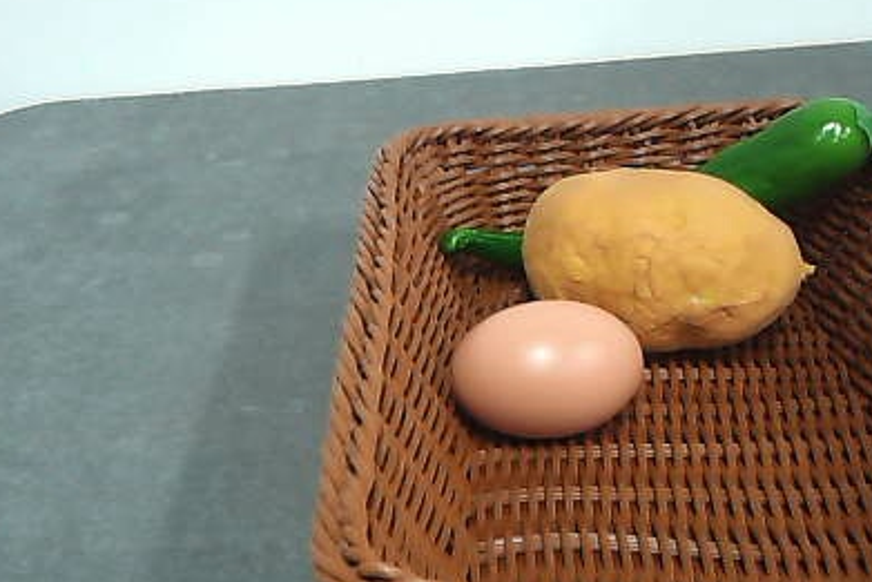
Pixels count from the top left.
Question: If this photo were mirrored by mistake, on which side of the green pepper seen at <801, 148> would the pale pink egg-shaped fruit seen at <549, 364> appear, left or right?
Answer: Right

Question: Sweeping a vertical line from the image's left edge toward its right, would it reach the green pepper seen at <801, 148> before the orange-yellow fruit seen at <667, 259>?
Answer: No

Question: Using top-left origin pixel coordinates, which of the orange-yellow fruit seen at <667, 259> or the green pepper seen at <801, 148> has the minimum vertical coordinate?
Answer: The green pepper

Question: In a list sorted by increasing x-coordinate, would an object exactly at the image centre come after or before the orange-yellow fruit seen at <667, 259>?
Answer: Before

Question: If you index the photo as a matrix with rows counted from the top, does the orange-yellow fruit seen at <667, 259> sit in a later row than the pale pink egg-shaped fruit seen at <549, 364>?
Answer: No

